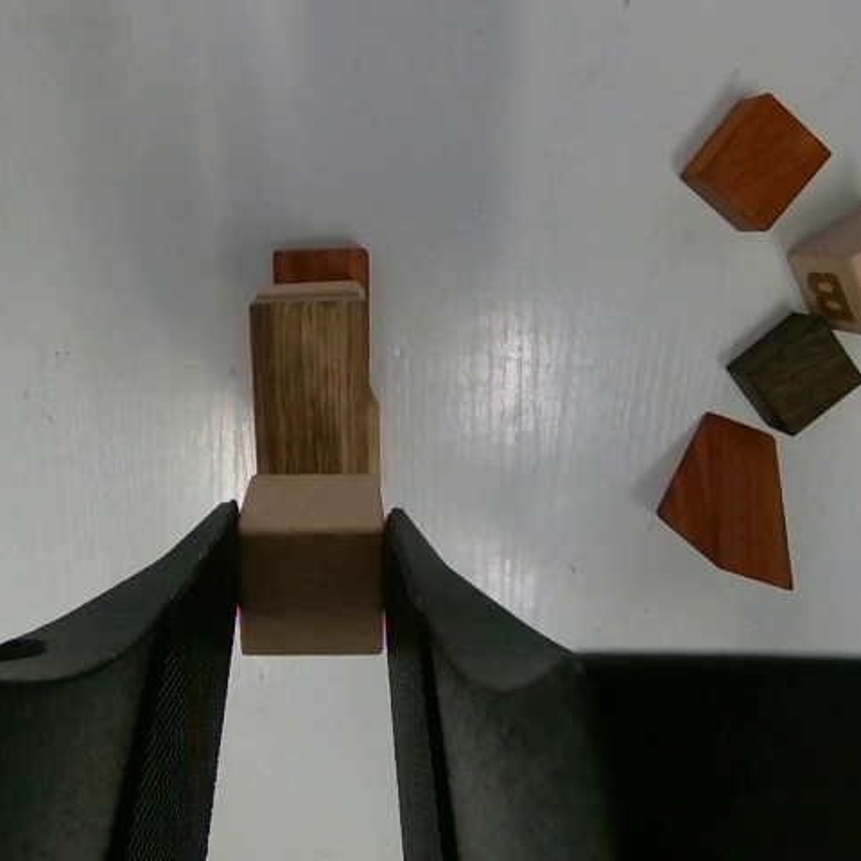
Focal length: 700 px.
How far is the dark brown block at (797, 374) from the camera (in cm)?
23.1
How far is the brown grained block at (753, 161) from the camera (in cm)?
22.0
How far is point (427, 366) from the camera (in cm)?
24.1
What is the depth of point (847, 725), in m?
0.032
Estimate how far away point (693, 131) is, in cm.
22.2
